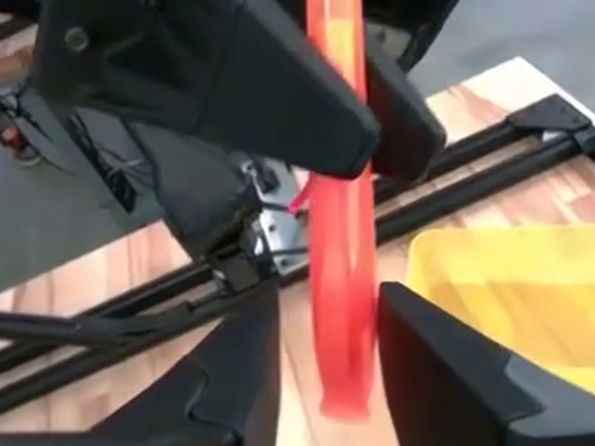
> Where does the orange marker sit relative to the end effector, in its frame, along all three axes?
0.0 inches to the right / 0.6 inches up / 0.0 inches back.
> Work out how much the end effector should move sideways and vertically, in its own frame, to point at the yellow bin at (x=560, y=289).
8.9 inches to the right / 6.8 inches down.
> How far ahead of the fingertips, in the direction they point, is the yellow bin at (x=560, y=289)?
About 13.2 inches.
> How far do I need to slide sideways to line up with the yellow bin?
8.9 inches to the right.
